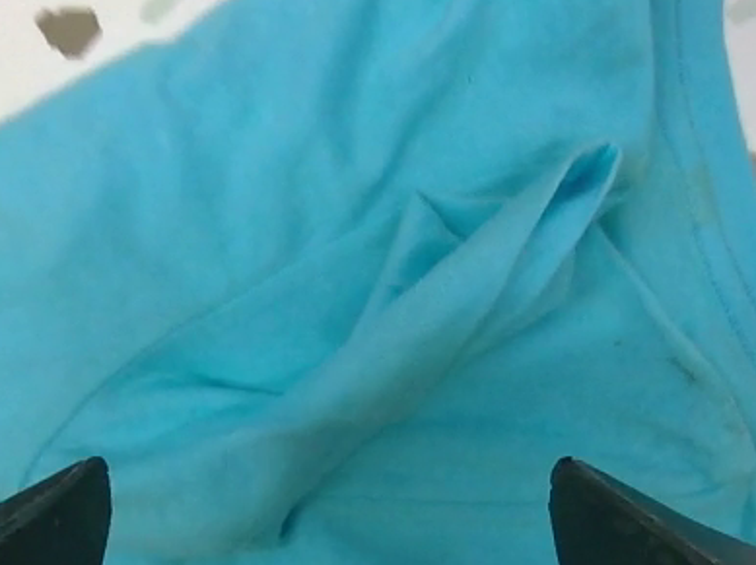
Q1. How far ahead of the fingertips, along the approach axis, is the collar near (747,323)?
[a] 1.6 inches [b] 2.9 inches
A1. [b] 2.9 inches

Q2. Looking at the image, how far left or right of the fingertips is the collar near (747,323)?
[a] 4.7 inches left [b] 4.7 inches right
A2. [b] 4.7 inches right

